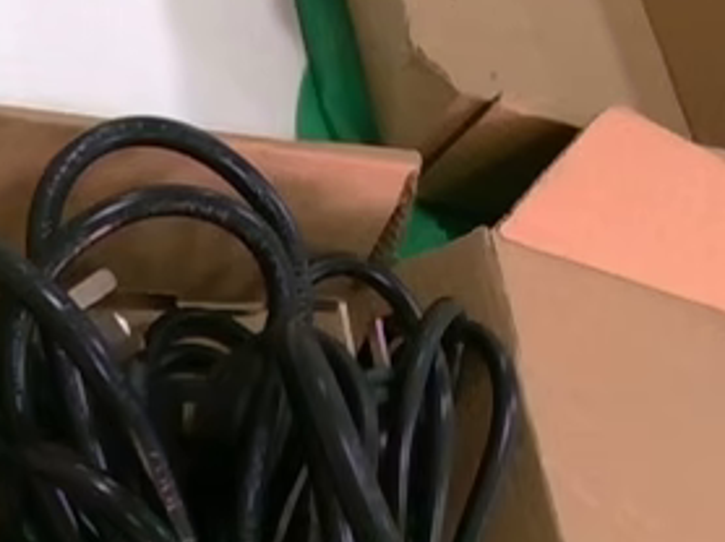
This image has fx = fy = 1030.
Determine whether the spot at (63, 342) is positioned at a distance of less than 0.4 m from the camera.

yes

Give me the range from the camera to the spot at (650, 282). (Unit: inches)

14.3 in

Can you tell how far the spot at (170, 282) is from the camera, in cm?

27.0 cm

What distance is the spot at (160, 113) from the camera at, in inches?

12.4 in

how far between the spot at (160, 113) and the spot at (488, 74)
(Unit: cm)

14.5 cm

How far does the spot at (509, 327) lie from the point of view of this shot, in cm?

29.2 cm

